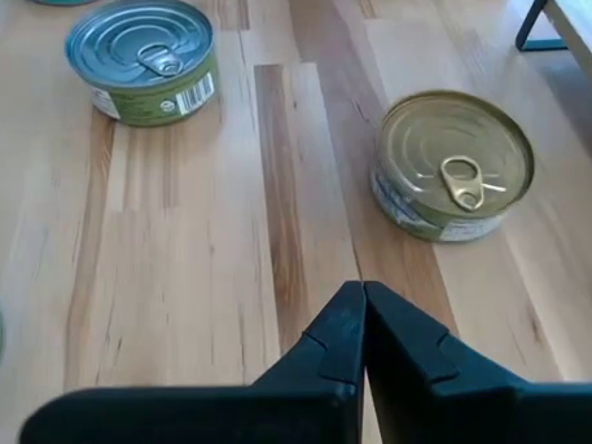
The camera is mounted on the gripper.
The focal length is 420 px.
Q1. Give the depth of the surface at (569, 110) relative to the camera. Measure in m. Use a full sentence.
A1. The depth of the surface at (569, 110) is 0.280 m.

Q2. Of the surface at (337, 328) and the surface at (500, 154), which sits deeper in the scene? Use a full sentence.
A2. When the surface at (337, 328) and the surface at (500, 154) are compared by camera distance, the farther is the surface at (500, 154).

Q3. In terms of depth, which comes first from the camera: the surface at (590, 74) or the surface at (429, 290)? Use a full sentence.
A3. Between the surface at (590, 74) and the surface at (429, 290), the one that comes first in depth is the surface at (429, 290).

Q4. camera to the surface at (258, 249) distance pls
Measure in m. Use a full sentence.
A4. The distance between the lens and the surface at (258, 249) is 0.225 m.

